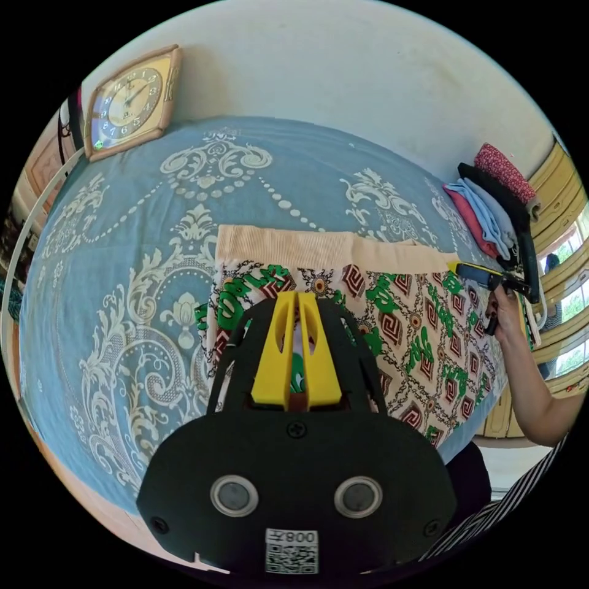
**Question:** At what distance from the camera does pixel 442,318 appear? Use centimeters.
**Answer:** 23.7 cm, roughly.

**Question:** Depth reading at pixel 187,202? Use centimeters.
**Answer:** Looks like 20.1 cm.

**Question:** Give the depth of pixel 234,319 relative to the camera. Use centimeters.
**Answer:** It's 16.4 cm away.

